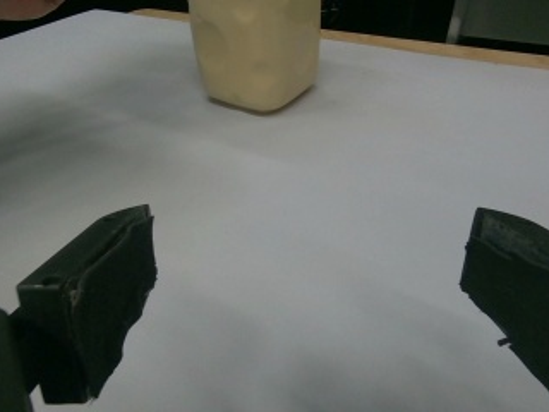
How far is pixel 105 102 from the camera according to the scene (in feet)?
1.109

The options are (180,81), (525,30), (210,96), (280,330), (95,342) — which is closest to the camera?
(95,342)

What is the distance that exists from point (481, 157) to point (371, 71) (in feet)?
0.505

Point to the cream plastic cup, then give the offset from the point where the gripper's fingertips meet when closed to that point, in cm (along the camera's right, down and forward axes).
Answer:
[256, 52], offset (-2.0, -11.5, 14.9)

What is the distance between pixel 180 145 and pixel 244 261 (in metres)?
0.126

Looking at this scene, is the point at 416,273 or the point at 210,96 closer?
the point at 416,273

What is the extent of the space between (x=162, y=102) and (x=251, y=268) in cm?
21.2

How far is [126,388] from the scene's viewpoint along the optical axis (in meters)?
0.143

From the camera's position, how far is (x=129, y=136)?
288mm

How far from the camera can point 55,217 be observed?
0.221 metres

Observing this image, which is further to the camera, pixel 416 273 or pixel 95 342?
pixel 416 273

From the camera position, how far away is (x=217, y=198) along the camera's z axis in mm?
226

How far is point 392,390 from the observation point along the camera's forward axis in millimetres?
138

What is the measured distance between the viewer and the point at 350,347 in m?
0.151

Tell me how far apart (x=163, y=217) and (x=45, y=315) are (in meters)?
0.158

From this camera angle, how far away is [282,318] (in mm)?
163

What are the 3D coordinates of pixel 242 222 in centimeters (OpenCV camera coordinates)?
(-1.8, 0.9, 21.0)

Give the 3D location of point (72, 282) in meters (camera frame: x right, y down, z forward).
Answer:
(-0.034, 0.013, 0.061)
